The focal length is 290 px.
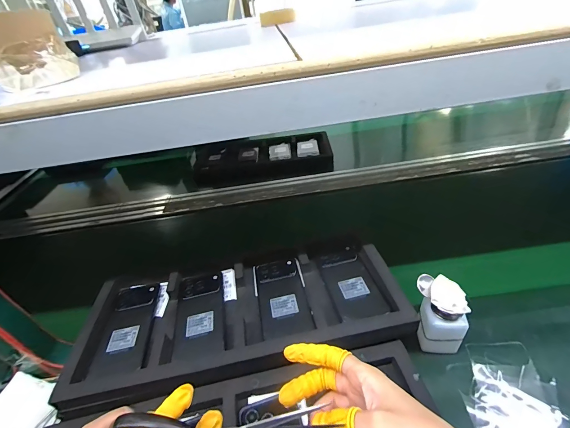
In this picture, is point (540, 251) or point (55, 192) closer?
point (540, 251)

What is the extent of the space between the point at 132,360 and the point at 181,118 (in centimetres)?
33.5

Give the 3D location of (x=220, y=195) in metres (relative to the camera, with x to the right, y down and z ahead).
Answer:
(-0.194, -0.057, 0.887)

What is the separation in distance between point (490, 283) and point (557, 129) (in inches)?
67.67

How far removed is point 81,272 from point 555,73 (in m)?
1.28

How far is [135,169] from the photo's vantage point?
1349 mm

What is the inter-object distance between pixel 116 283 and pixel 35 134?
1.049 ft

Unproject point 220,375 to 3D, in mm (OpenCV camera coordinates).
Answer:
(-84, 209, 380)

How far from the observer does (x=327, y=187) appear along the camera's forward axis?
867 millimetres

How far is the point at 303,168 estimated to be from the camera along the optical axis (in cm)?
99.9

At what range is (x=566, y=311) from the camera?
47.9cm

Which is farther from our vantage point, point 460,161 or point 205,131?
point 460,161

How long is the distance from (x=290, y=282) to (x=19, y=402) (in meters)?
0.44

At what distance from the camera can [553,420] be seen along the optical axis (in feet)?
1.16

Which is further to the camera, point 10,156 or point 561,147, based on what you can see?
point 561,147

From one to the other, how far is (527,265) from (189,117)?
2.292 feet

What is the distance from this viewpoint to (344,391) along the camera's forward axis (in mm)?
259

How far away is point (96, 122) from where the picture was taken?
280 mm

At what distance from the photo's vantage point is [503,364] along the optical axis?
41.5 cm

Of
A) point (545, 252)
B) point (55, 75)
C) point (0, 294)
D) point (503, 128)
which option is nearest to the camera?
point (55, 75)

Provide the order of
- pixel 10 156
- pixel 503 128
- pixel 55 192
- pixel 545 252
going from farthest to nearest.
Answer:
pixel 503 128 → pixel 55 192 → pixel 545 252 → pixel 10 156

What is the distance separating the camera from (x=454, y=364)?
43.3cm

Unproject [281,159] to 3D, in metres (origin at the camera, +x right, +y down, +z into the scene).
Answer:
(-0.012, -0.188, 1.007)
